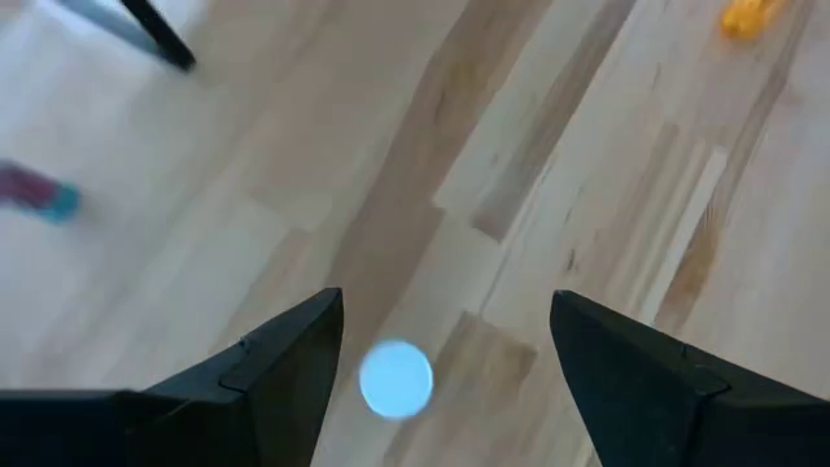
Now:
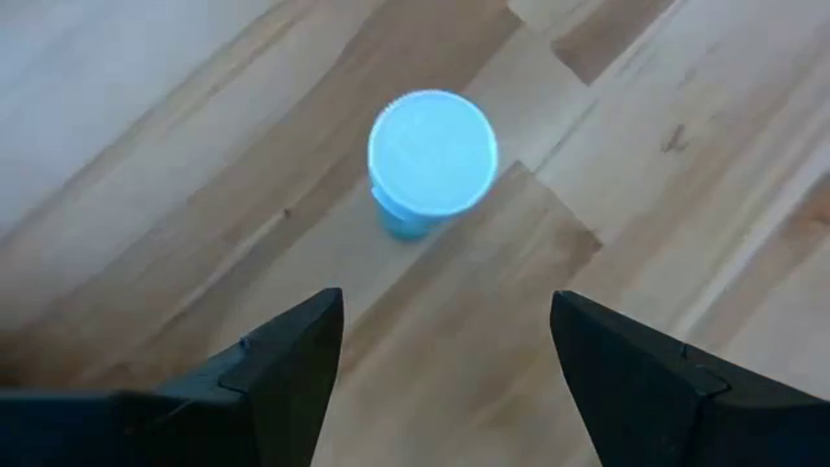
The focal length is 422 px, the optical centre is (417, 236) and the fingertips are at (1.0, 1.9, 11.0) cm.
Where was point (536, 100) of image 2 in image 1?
[466, 264]
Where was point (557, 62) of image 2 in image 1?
[474, 231]
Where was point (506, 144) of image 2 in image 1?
[453, 300]
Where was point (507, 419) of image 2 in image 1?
out of view
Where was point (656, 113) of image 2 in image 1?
[553, 246]
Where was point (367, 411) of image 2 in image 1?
out of view
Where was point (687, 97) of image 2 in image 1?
[572, 229]
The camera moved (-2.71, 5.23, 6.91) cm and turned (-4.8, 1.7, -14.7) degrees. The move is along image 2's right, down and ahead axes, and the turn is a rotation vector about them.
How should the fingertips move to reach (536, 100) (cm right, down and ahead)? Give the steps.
In image 1: (466, 264)
Lens distortion: small
With the camera's turn undone = (466, 264) rotated by (4.8, -1.7, 14.7) degrees = (449, 239)
Parallax in y = 239 - 100 = 139 px
Pixels from centre = 239 - 236 = 3 px
Depth = (focal length * move down - pixels from centre * move ahead) / parallax = (422 * 5.23 - 3 * 6.91) / 139 = (2207.06 - 20.73) / 139 = 2186.33 / 139 = 15.7 cm
Right of the camera = (x - centre x) * depth / focal length = (536 - 417) * 15.7 / 422 = 4.4 cm
Down from the camera = (y - centre y) * depth / focal length = (100 - 236) * 15.7 / 422 = -5.1 cm
From the fingertips = (right, down, depth) - fingertips = (4.4, -5.1, 15.7) - (1.0, 1.9, 11.0) = (3.4, -7.0, 4.7) cm
Is that point where the fingertips would close? no
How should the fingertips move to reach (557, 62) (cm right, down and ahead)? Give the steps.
In image 1: (474, 231)
Lens distortion: small
With the camera's turn undone = (474, 231) rotated by (4.8, -1.7, 14.7) degrees = (465, 209)
Parallax in y = 209 - 62 = 147 px
Pixels from centre = 209 - 236 = -27 px
Depth = (focal length * move down - pixels from centre * move ahead) / parallax = (422 * 5.23 - (-27) * 6.91) / 147 = (2207.06 - (-186.57)) / 147 = 2393.63 / 147 = 16.3 cm
Right of the camera = (x - centre x) * depth / focal length = (557 - 417) * 16.3 / 422 = 5.4 cm
Down from the camera = (y - centre y) * depth / focal length = (62 - 236) * 16.3 / 422 = -6.7 cm
From the fingertips = (right, down, depth) - fingertips = (5.4, -6.7, 16.3) - (1.0, 1.9, 11.0) = (4.4, -8.6, 5.3) cm
Is that point where the fingertips would close? no
